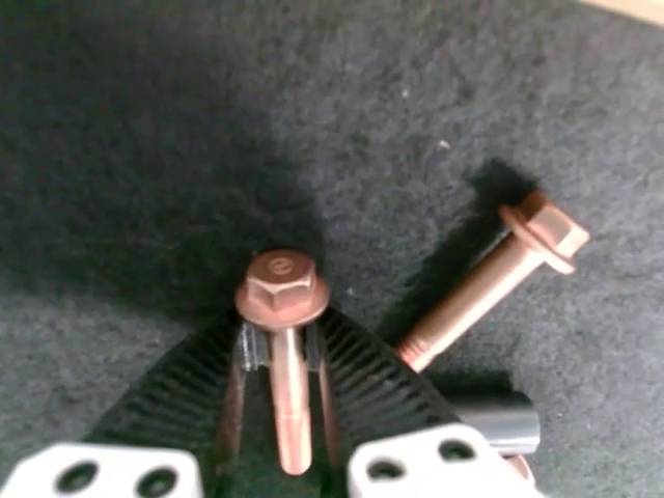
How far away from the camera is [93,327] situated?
120mm

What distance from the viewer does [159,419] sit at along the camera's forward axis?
0.083 meters

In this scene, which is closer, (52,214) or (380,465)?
(380,465)

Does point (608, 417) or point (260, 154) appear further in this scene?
point (608, 417)

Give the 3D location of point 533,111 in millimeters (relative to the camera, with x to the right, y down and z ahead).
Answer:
(44, -27, 97)

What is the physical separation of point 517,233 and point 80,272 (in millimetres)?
100

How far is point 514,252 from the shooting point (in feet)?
0.343

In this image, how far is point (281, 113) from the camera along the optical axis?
9.6 cm

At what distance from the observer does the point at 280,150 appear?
0.100m

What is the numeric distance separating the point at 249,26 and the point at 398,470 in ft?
0.265

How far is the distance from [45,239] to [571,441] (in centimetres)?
15.7

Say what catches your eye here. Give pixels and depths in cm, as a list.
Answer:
- copper bolt [292, 393]: 11.8 cm

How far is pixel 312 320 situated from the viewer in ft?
0.344

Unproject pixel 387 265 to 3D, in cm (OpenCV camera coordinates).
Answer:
(1.6, 0.6, 11.4)

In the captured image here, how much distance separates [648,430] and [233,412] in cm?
12.7

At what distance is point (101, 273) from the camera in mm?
113

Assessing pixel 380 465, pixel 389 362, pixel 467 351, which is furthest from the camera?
pixel 467 351

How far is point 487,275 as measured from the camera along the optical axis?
0.108m
